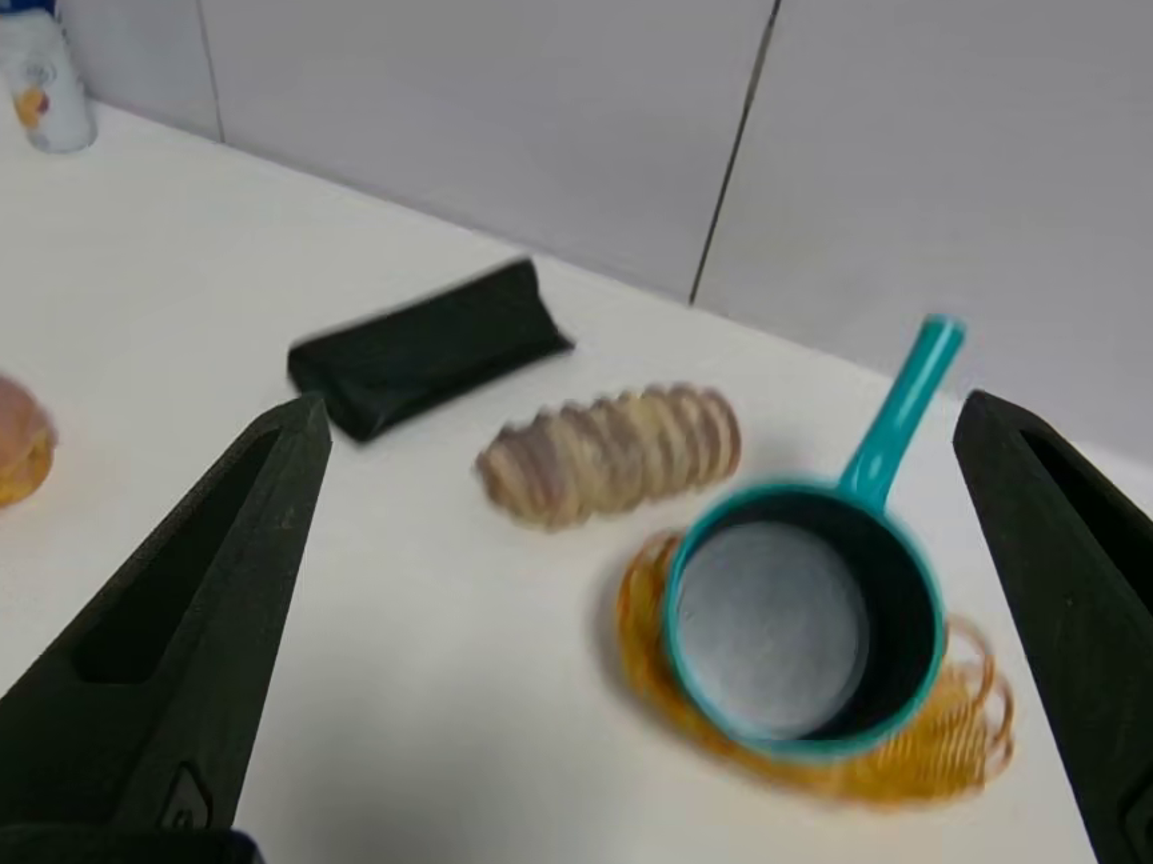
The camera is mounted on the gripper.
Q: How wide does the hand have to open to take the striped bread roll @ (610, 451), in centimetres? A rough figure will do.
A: around 7 centimetres
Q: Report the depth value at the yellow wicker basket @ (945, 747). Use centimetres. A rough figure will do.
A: around 38 centimetres
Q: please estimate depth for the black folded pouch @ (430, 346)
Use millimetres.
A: around 526 millimetres
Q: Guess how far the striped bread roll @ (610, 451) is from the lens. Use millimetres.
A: around 471 millimetres
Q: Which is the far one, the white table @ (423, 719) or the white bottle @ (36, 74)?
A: the white bottle
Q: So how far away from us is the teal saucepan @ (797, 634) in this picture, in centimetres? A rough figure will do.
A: around 39 centimetres
